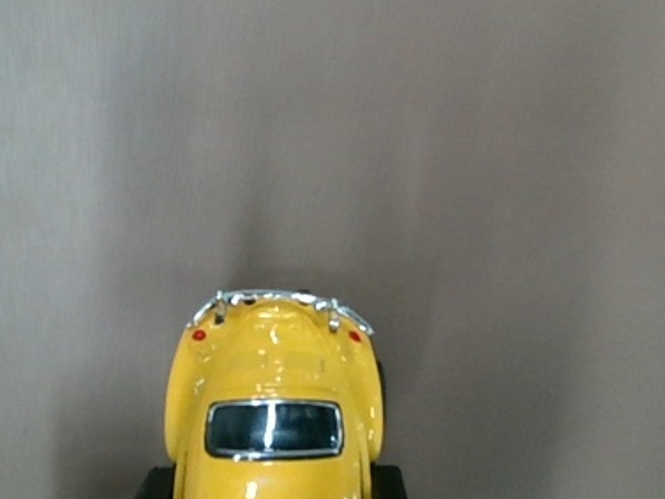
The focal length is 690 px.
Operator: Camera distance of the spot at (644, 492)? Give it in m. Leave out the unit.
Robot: 0.186
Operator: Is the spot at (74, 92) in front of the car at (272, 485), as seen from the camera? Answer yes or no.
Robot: no
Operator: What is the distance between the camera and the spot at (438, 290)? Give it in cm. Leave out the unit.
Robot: 17.1
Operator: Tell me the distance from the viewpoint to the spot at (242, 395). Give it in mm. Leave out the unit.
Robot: 125
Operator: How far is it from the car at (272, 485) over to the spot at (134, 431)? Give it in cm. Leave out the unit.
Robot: 5.5
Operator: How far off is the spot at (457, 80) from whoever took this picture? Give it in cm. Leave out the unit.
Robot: 16.7
